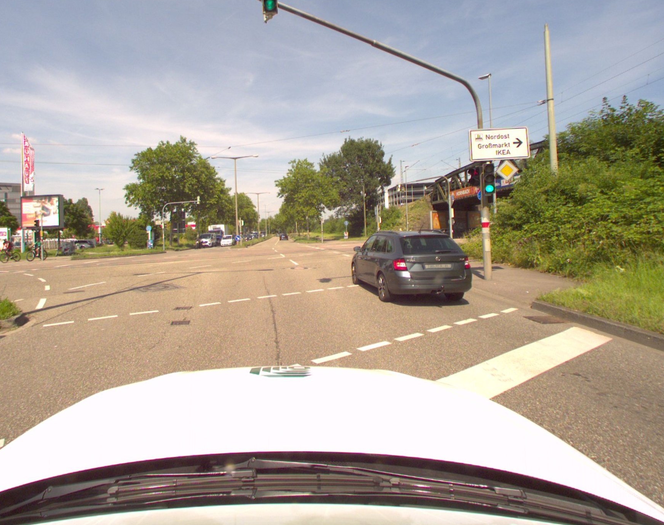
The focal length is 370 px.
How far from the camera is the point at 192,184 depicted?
41.8m

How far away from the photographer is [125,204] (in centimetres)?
4085

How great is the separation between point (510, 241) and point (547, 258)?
2797 mm

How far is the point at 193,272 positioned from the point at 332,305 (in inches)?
314

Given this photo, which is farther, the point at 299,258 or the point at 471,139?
the point at 299,258

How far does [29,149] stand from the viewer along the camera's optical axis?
31141 millimetres

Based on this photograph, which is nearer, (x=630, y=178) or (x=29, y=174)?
(x=630, y=178)

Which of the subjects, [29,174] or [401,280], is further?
[29,174]

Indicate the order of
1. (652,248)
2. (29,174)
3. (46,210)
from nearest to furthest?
(652,248), (46,210), (29,174)

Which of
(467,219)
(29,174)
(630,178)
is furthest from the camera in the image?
(467,219)

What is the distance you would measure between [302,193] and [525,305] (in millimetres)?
48249

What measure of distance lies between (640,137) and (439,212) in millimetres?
41968

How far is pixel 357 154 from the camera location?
6101cm

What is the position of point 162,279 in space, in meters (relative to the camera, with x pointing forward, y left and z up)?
(11.61, 5.63, -0.56)

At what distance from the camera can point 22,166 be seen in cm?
3106

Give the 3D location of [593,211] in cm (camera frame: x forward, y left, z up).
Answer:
(1203, -743, 155)

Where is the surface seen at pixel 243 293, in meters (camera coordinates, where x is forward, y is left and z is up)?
(8.88, 2.20, -0.75)

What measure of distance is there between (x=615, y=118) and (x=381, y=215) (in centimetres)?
4128

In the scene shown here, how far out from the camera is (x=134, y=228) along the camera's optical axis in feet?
153

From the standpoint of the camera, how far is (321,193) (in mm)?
53973

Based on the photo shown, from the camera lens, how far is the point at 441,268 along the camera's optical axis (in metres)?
7.36

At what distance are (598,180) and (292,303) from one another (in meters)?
12.4

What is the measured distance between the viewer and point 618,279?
27.4 feet
